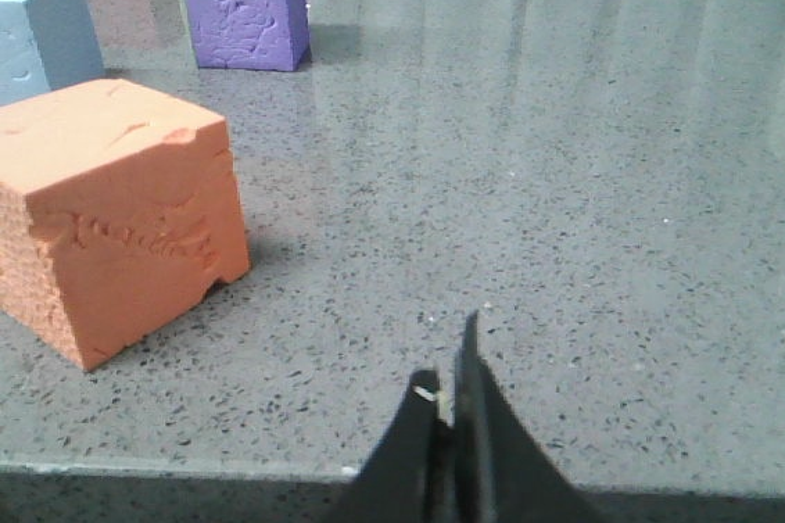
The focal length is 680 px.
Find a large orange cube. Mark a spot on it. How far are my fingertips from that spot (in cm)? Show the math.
Where the fingertips would meet: pixel (456, 419), depth ~ 11.7 cm
Large orange cube: pixel (121, 219), depth ~ 19.4 cm
Forward = object depth - fingertip depth = 19.4 - 11.7 = 7.7 cm
Right of the fingertips ~ -9.2 cm
Down from the fingertips ~ -3.5 cm
Straight-line distance = sqrt(forward**2 + right**2 + down**2) = sqrt(7.7**2 + (-9.2)**2 + (-3.5)**2) = 12.5 cm
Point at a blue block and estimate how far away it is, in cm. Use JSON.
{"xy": [50, 53], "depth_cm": 34.3}
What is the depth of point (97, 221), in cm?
18.8
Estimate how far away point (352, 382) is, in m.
0.201
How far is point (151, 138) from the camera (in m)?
0.200
